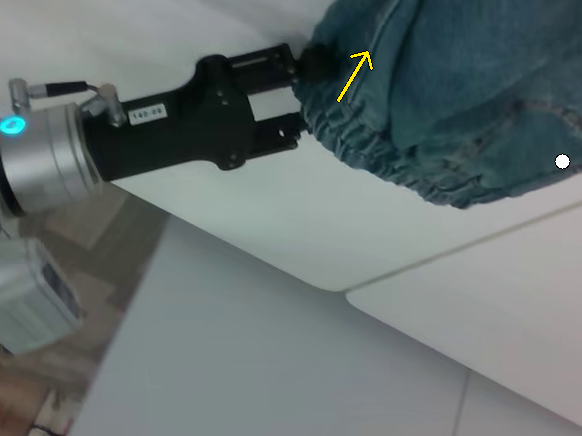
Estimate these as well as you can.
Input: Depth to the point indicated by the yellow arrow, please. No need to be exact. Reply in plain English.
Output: About 0.40 meters from the camera.
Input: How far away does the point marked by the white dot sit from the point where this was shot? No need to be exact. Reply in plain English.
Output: Somewhere near 0.42 meters.
